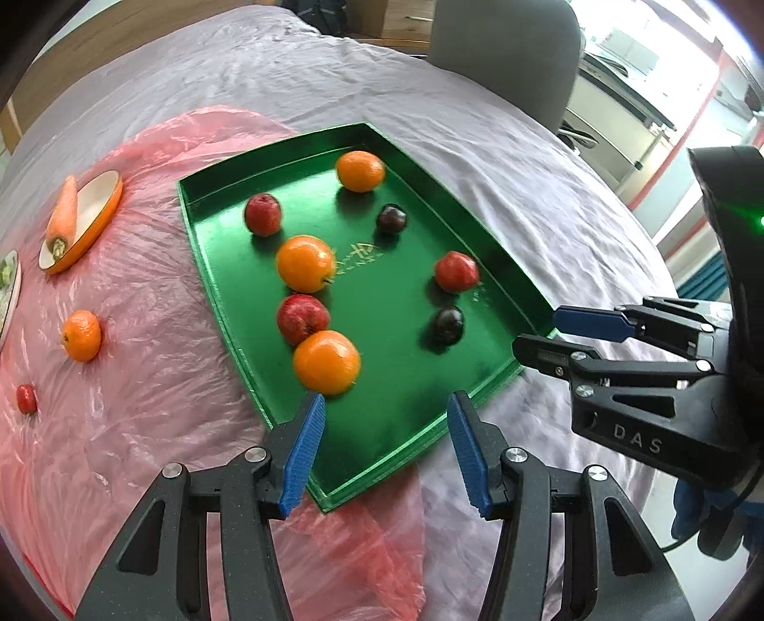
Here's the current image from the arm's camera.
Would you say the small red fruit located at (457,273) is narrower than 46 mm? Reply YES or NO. YES
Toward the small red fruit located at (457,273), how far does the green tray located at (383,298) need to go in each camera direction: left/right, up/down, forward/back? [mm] right 56 mm, up 19 mm, back 8 mm
